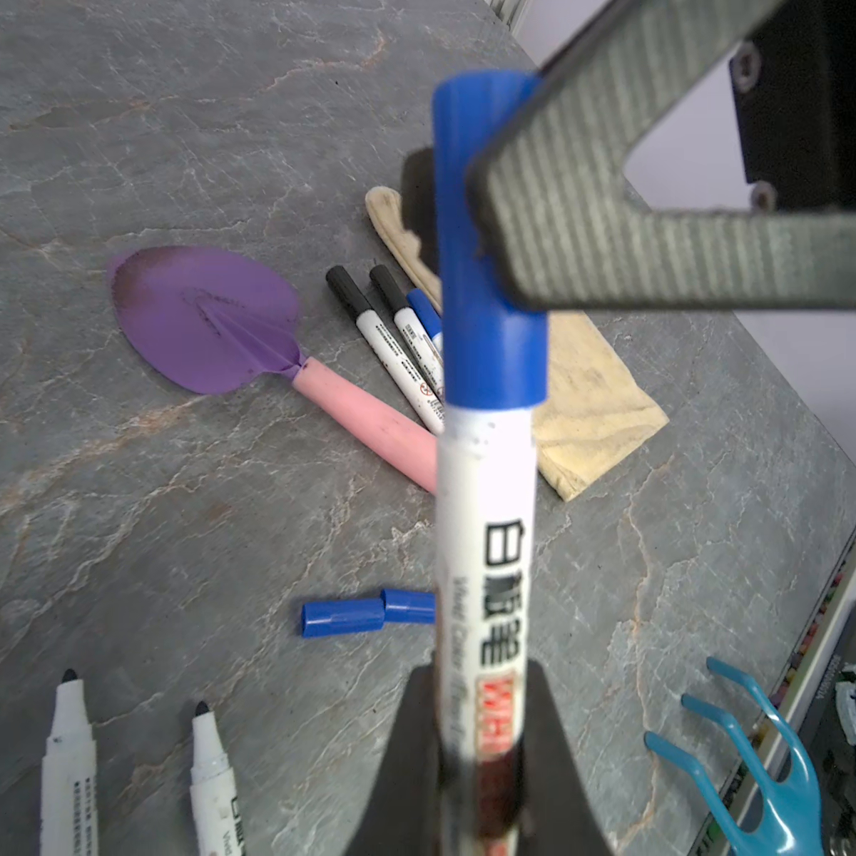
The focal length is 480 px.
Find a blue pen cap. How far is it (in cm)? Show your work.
Position in the image: (329, 616)
Edge pixels: (301, 620), (384, 615)
Span in the image = sqrt((384 - 301)^2 + (620 - 615)^2) = 83 px
Physical span ≈ 3.4 cm
Distance = focal length * physical span / span in the image = 480 * 3.4 / 83 = 19.7 cm
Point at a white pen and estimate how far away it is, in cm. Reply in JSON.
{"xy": [68, 762], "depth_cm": 15.2}
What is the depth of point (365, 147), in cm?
37.5
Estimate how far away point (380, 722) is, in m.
0.204
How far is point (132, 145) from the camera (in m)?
0.284
